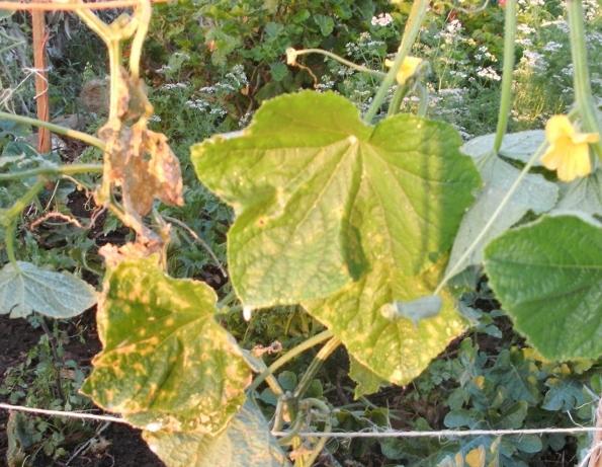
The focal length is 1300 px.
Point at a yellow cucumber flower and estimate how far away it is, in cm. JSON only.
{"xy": [568, 149], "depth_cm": 66.1}
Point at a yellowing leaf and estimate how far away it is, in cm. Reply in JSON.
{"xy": [165, 353], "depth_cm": 82.4}
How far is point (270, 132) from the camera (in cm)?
70.3
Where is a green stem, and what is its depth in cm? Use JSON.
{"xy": [492, 219], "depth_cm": 67.3}
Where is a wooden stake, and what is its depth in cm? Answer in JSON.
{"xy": [40, 78], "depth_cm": 191.8}
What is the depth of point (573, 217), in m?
0.642
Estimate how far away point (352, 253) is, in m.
0.736
